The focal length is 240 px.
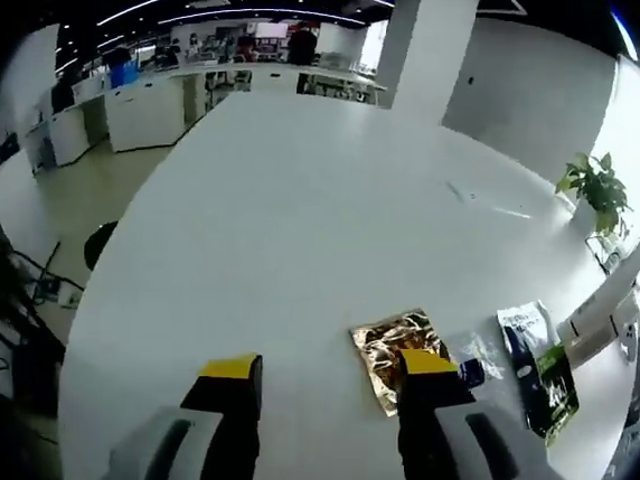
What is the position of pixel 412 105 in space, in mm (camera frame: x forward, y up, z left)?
(2115, 1456, -983)

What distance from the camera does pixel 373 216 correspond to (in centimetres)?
24.1

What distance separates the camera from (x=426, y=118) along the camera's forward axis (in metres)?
2.231

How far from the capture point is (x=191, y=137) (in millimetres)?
322

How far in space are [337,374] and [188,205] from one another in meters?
0.196

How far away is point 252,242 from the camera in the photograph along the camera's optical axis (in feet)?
0.612

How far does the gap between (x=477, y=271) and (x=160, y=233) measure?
0.313 meters

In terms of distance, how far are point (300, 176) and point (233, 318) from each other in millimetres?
187

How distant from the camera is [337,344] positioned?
13.9 centimetres

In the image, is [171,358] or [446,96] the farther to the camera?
[446,96]

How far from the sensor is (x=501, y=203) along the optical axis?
37.1 cm

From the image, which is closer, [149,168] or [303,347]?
[303,347]

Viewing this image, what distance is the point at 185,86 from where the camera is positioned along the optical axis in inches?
69.72

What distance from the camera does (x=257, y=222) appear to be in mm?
204

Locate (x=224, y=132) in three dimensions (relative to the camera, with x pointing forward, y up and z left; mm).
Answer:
(346, 181, 161)

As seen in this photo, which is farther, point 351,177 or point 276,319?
point 351,177

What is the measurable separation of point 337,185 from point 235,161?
5.20 inches

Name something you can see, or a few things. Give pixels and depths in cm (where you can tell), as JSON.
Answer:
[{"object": "white counter", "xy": [292, 222], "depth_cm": 21.2}, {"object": "gold foil sachet", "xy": [389, 342], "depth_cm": 13.8}, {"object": "clear packet", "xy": [479, 360]}, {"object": "white tubes", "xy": [605, 300]}]
